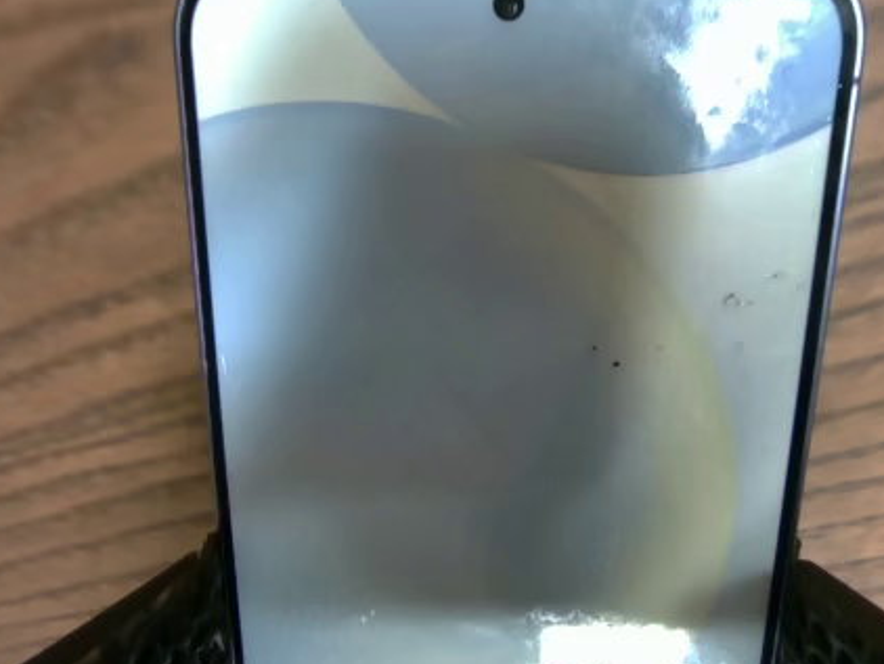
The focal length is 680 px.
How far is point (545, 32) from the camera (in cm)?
7.2
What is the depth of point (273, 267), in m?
0.081
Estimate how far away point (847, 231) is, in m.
0.105
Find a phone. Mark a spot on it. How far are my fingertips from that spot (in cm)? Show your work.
Where the fingertips would meet: at (503, 591), depth ≈ 9.5 cm
Phone: at (520, 158), depth ≈ 7.5 cm
Forward = object depth − fingertip depth = 7.5 − 9.5 = -2.0 cm
Right of the fingertips ≈ 0.2 cm
Down from the fingertips ≈ -5.5 cm
Total distance = √(forward² + right² + down²) = √((-2.0)² + 0.2² + (-5.5)²) = 5.9 cm
